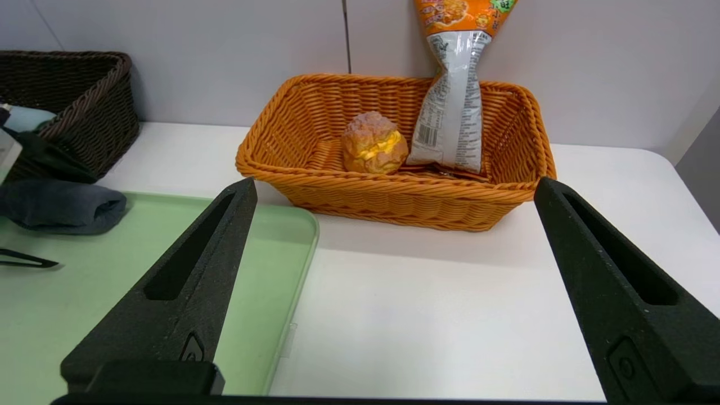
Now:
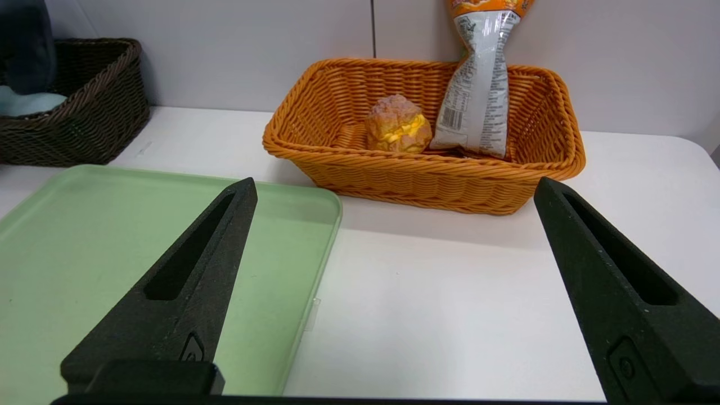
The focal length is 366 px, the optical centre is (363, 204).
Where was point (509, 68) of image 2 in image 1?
[483, 85]
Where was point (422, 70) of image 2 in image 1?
[397, 85]
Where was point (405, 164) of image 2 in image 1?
[380, 186]
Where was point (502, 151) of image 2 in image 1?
[477, 166]
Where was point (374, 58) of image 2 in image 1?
[350, 74]
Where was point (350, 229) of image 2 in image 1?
[327, 249]
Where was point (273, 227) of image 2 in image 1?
[248, 248]
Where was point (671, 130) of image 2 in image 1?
[639, 143]
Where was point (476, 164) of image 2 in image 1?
[450, 185]
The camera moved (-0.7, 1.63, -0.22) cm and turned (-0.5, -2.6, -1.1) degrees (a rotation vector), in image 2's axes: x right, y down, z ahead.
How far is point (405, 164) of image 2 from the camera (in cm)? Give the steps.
Match in image 1: (380, 186)
Lens distortion: small
Without the rotation = (380, 186) rotated by (0.5, 2.6, 1.1) degrees = (397, 183)
Shift in y = 183 - 164 = 19 px
Pixels from centre = 183 - 204 = -21 px
Depth = (focal length × move down - pixels from centre × move ahead) / shift = (366 × 1.63 - (-21) × (-0.22)) / 19 = (596.58 - 4.62) / 19 = 591.96 / 19 = 31.2 cm
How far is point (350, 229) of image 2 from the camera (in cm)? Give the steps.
Match in image 1: (327, 249)
Lens distortion: small
Without the rotation = (327, 249) rotated by (0.5, 2.6, 1.1) degrees = (343, 245)
Shift in y = 245 - 229 = 16 px
Pixels from centre = 245 - 204 = 41 px
Depth = (focal length × move down - pixels from centre × move ahead) / shift = (366 × 1.63 - 41 × (-0.22)) / 16 = (596.58 - (-9.02)) / 16 = 605.6 / 16 = 37.9 cm
